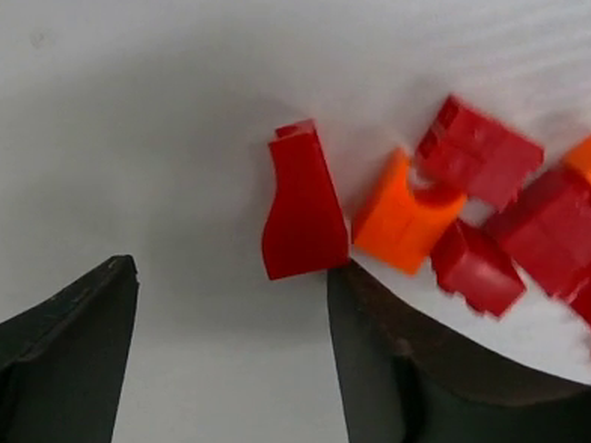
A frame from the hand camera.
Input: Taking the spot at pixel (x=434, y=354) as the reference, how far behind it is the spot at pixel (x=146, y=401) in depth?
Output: 8.8 cm
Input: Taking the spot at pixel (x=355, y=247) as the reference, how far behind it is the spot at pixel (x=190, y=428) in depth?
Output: 2.9 cm
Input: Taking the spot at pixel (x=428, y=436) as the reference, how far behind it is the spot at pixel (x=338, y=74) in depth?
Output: 6.9 cm
